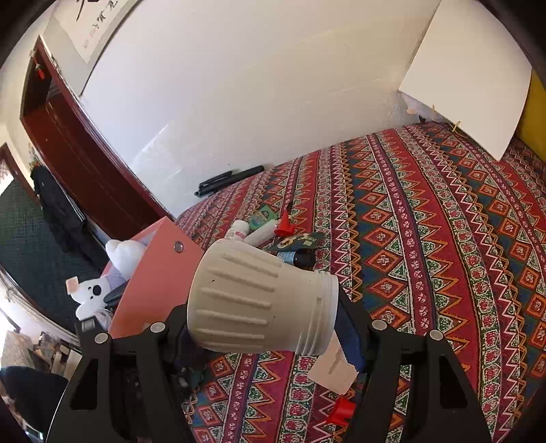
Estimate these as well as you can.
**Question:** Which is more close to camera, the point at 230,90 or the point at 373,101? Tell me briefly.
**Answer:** The closer one is the point at 373,101.

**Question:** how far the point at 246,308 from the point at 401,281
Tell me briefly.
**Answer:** My estimate is 0.216 m.

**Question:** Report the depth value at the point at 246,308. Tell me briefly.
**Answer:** Looks like 0.083 m.

